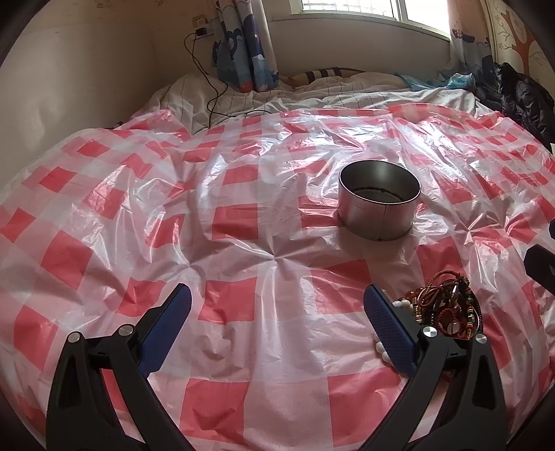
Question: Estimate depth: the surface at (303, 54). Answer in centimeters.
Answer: Somewhere near 80.0 cm.

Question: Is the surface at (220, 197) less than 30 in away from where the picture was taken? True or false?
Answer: true

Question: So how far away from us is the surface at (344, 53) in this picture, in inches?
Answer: That's 31.0 in.

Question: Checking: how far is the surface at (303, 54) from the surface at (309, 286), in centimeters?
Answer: Around 109.5 cm.

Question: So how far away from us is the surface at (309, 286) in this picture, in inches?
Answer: 7.5 in or so.

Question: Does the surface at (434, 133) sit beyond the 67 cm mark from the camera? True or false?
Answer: false

